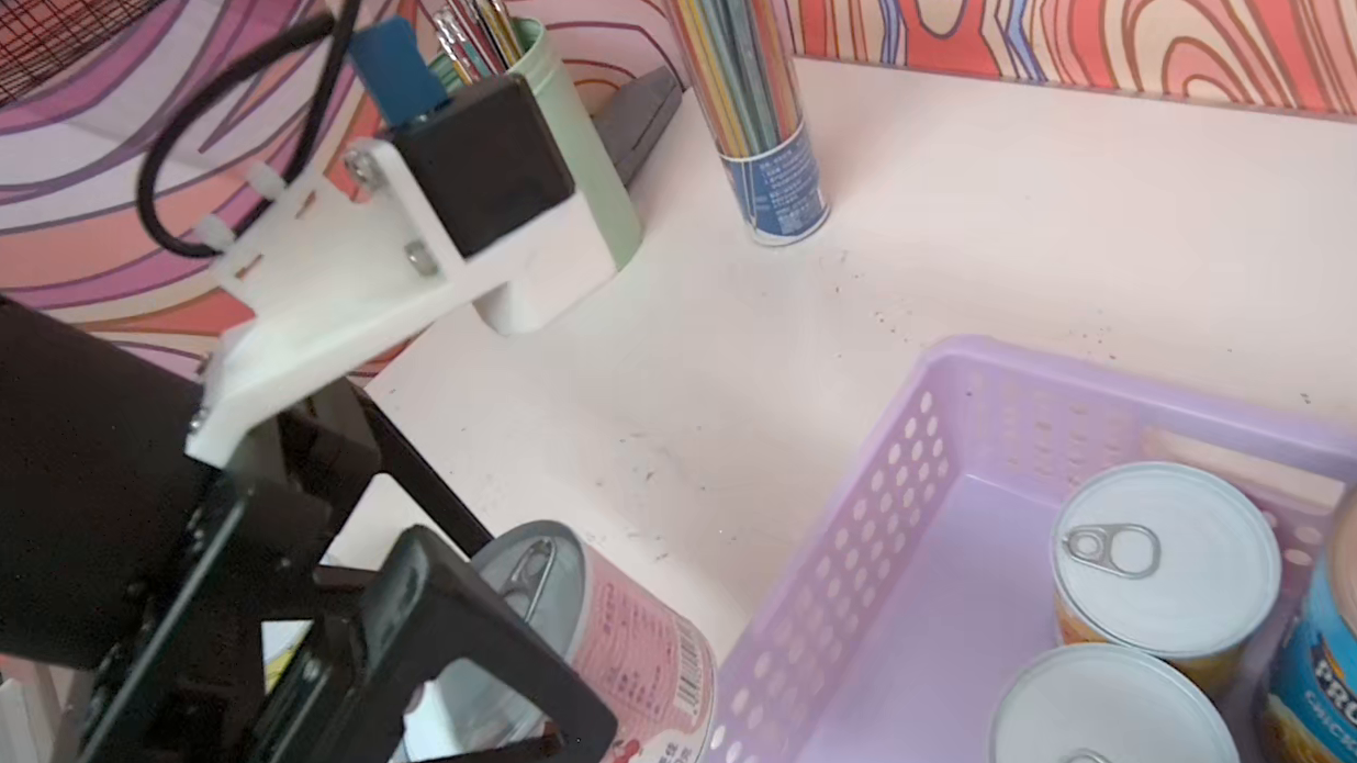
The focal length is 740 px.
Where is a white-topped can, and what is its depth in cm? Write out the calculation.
Position in the image: (1164, 545)
Opposite edges: (1134, 646), (1199, 470)
Size in the image = √((1199 − 1134)² + (646 − 470)²) = 188 px
Actual size ≈ 7.3 cm
Distance from the camera = focal length × actual size ÷ size in the image = 740 × 7.3 ÷ 188 = 28.7 cm
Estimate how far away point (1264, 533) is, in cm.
26.8
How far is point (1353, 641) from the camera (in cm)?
19.5
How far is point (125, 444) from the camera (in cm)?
13.9
